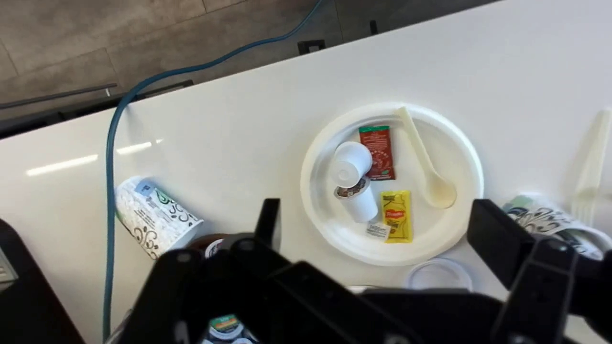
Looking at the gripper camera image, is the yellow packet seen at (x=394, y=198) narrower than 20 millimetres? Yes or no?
No
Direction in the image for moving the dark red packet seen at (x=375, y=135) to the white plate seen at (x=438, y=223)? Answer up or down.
down
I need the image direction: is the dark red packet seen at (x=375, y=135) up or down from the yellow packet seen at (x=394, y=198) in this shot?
up
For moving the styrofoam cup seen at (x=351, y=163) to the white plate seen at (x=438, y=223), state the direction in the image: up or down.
down
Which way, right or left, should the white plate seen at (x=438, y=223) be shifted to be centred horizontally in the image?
left
